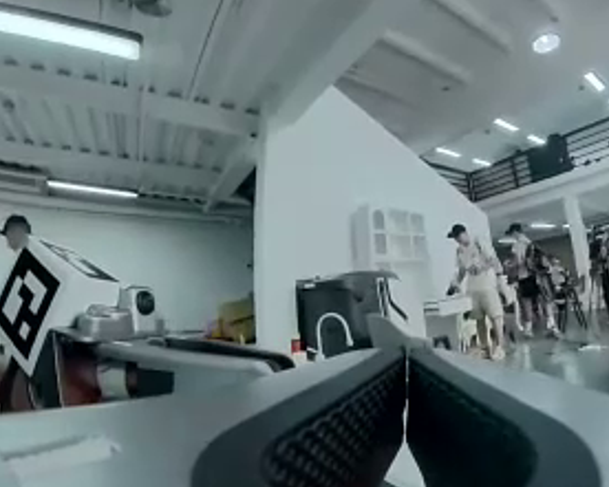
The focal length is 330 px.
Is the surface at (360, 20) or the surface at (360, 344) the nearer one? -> surface at (360, 20)
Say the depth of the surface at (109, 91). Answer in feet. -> 8.1
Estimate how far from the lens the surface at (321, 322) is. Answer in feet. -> 6.7
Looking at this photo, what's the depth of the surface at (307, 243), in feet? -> 9.9
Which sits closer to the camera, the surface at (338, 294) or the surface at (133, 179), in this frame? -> surface at (338, 294)
